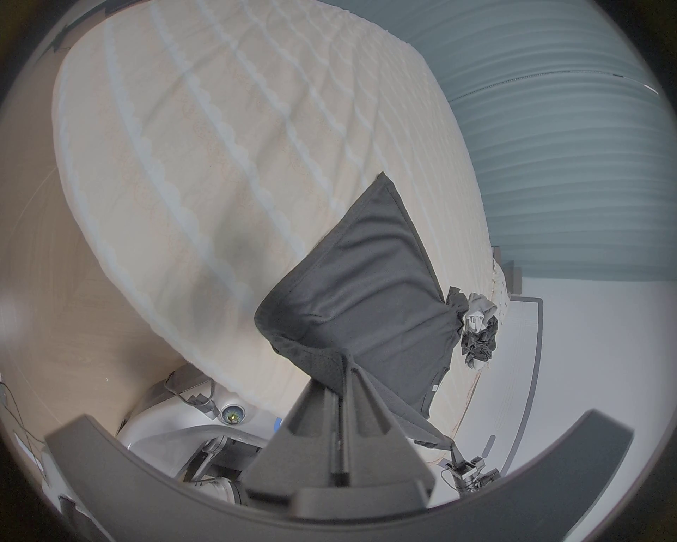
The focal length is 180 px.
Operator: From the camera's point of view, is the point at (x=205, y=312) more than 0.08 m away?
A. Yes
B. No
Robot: A. Yes
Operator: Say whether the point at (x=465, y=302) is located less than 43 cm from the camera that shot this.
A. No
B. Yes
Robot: A. No
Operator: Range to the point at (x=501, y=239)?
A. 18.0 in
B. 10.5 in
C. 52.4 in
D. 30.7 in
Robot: C. 52.4 in
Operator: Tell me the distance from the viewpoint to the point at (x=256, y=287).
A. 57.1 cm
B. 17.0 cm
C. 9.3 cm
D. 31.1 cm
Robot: B. 17.0 cm
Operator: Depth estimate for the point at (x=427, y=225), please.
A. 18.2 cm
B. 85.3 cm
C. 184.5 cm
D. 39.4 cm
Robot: D. 39.4 cm
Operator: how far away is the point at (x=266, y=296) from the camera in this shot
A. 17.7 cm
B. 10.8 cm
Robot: A. 17.7 cm
